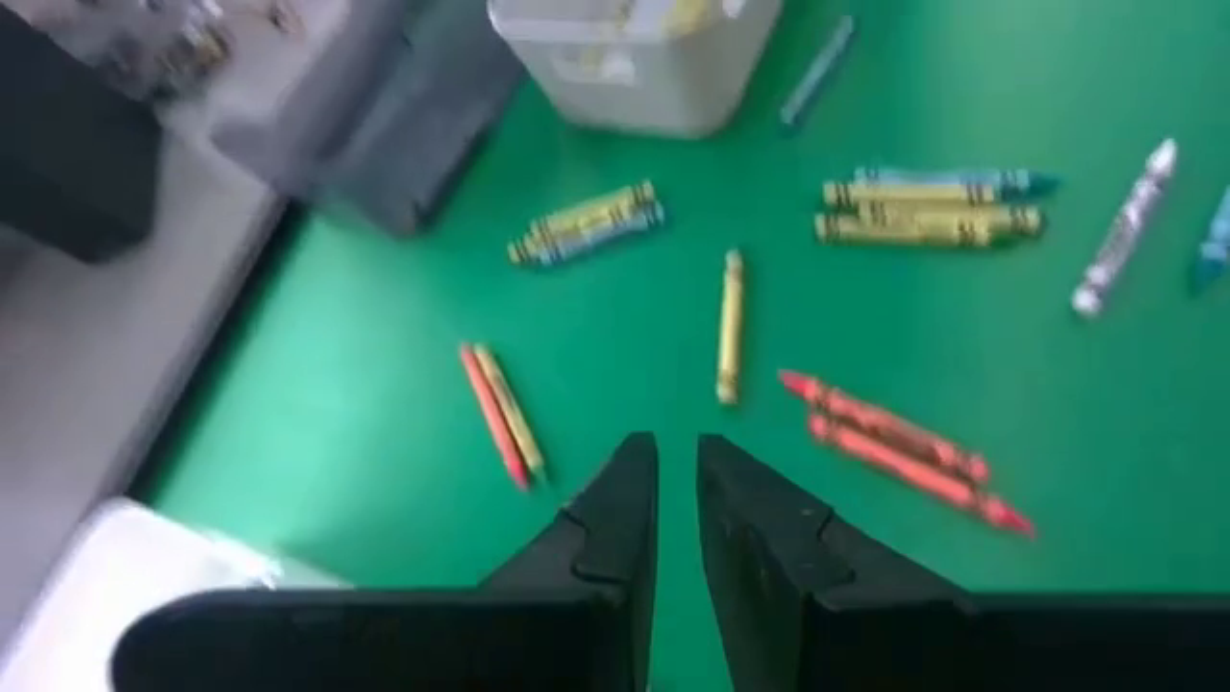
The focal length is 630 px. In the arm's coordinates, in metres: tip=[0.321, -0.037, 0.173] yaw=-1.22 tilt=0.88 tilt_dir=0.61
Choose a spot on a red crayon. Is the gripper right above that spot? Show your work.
Red crayon: at (838, 435)
Where the gripper would land: (772, 587)
Error right in the image ≈ 0.036 m
Error up in the image ≈ 0.060 m
Image right, in the arm's axes = (cos(yaw), sin(yaw)) = (cos(-1.22), sin(-1.22)) = (0.344, -0.939)
Image up, in the arm's axes = (-sin(yaw), cos(yaw)) = (0.939, 0.344)
Move = error right * image right + error up * image up = 0.036 * (0.344, -0.939) + 0.060 * (0.939, 0.344) = (0.069, -0.013) m
Goal = tip + move = (0.321, -0.037) + (0.069, -0.013) = (0.390, -0.050) m
Length of the move = sqrt(0.069^2 + (-0.013)^2) = 0.070 m
Lined up (within 0.02 m)? 0.070 >= 0.02, so no
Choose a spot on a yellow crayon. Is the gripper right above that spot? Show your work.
Yellow crayon: at (489, 366)
Where the gripper would land: (772, 587)
Error right in the image ≈ -0.140 m
Error up in the image ≈ 0.119 m
Image right, in the arm's axes = (cos(yaw), sin(yaw)) = (cos(-1.22), sin(-1.22)) = (0.344, -0.939)
Image up, in the arm's axes = (-sin(yaw), cos(yaw)) = (0.939, 0.344)
Move = error right * image right + error up * image up = -0.140 * (0.344, -0.939) + 0.119 * (0.939, 0.344) = (0.064, 0.172) m
Goal = tip + move = (0.321, -0.037) + (0.064, 0.172) = (0.385, 0.135) m
Length of the move = sqrt(0.064^2 + 0.172^2) = 0.184 m
Lined up (within 0.02 m)? 0.184 >= 0.02, so no
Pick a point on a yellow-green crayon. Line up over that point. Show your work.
Yellow-green crayon: at (838, 229)
Where the gripper would land: (772, 587)
Error right in the image ≈ 0.052 m
Error up in the image ≈ 0.164 m
Image right, in the arm's axes = (cos(yaw), sin(yaw)) = (cos(-1.22), sin(-1.22)) = (0.344, -0.939)
Image up, in the arm's axes = (-sin(yaw), cos(yaw)) = (0.939, 0.344)
Move = error right * image right + error up * image up = 0.052 * (0.344, -0.939) + 0.164 * (0.939, 0.344) = (0.172, 0.008) m
Goal = tip + move = (0.321, -0.037) + (0.172, 0.008) = (0.493, -0.029) m
Length of the move = sqrt(0.172^2 + 0.008^2) = 0.172 m
Lined up to begin with (within 0.02 m)? 0.172 >= 0.02, so no
